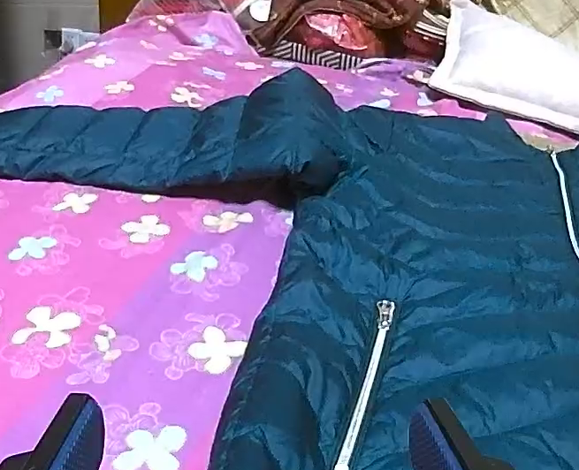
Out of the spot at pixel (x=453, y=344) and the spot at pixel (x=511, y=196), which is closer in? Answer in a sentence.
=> Of the spot at pixel (x=453, y=344) and the spot at pixel (x=511, y=196), the one in front from the camera's view is the spot at pixel (x=453, y=344).
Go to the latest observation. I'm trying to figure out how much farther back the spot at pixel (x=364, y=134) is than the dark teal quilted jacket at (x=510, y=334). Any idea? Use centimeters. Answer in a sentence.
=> From the camera, the spot at pixel (x=364, y=134) is more distant than the dark teal quilted jacket at (x=510, y=334) by 21.5 centimeters.
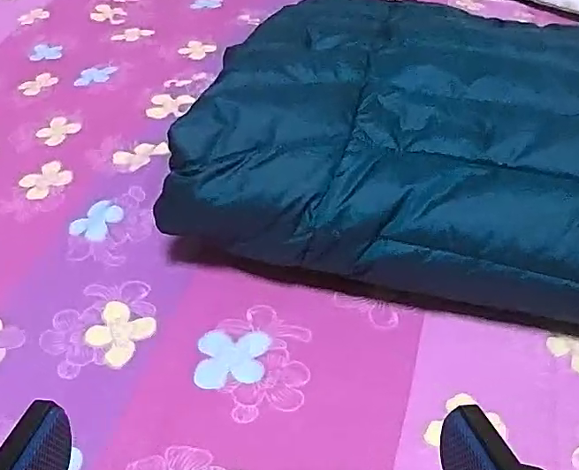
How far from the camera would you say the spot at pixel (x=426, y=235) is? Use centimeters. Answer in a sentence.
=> In this image, the depth of the spot at pixel (x=426, y=235) is roughly 25.7 centimeters.
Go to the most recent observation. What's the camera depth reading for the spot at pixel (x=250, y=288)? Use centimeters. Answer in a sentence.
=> From the look of it, the spot at pixel (x=250, y=288) is 29.7 centimeters from the camera.
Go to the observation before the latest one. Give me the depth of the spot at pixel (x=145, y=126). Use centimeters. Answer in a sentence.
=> Measured from the camera, the spot at pixel (x=145, y=126) is 57.3 centimeters away.
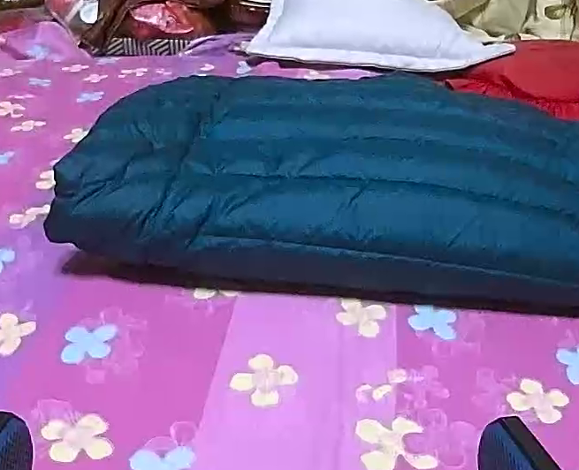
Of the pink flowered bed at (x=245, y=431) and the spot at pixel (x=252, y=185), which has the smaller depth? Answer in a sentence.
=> Out of the pink flowered bed at (x=245, y=431) and the spot at pixel (x=252, y=185), closest to the camera is the pink flowered bed at (x=245, y=431).
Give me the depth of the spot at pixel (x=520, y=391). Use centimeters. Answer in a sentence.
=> From the lens, the spot at pixel (x=520, y=391) is about 32.8 centimeters away.
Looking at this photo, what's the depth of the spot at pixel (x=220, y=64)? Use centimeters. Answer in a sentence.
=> Measured from the camera, the spot at pixel (x=220, y=64) is 83.7 centimeters away.
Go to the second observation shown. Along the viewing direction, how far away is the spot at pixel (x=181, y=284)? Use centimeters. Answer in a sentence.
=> Looking through the camera, the spot at pixel (x=181, y=284) is about 29.8 centimeters away.
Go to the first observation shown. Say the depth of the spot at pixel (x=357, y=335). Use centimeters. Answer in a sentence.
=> Along the camera's viewing axis, the spot at pixel (x=357, y=335) is 34.7 centimeters out.
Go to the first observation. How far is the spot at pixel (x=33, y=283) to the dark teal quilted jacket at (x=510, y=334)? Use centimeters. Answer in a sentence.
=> The distance separating the spot at pixel (x=33, y=283) and the dark teal quilted jacket at (x=510, y=334) is roughly 35.1 centimeters.
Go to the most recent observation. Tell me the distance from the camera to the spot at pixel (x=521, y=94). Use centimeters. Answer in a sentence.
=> Along the camera's viewing axis, the spot at pixel (x=521, y=94) is 75.3 centimeters out.
